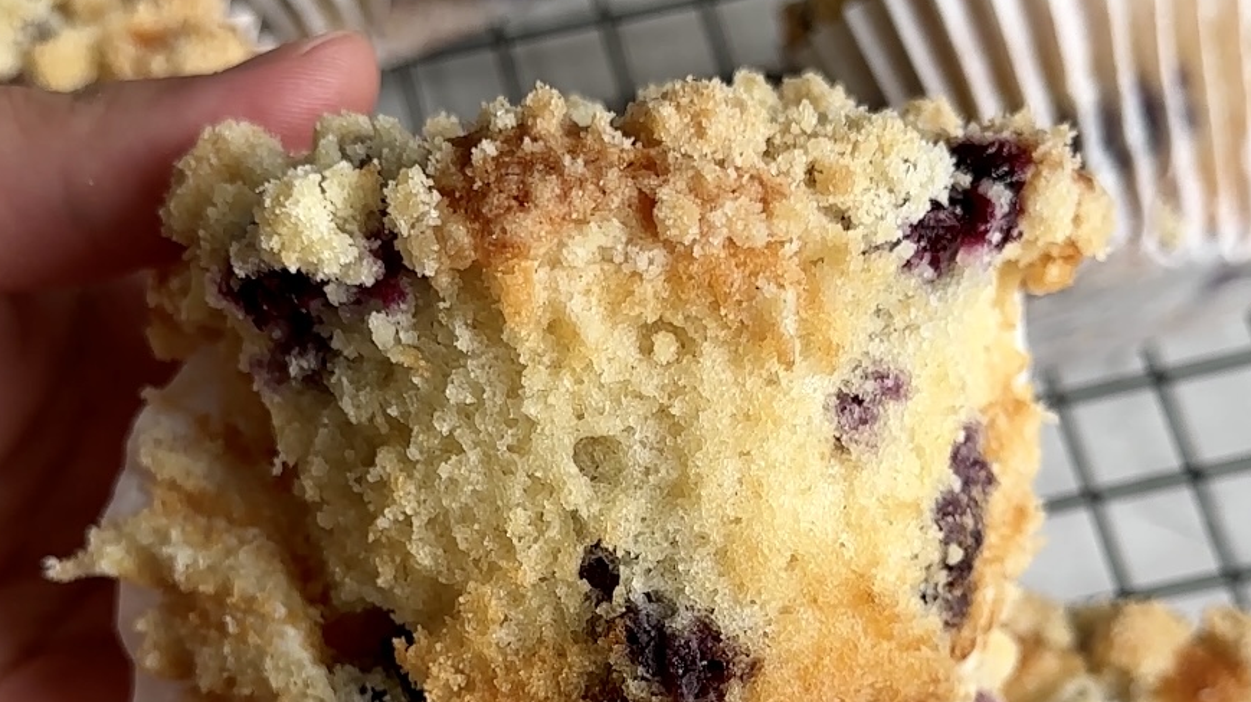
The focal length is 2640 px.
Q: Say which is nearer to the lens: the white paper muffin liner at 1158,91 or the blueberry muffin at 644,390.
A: Going with the blueberry muffin.
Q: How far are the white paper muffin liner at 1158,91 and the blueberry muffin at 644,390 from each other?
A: Roughly 0.11 metres in a straight line.
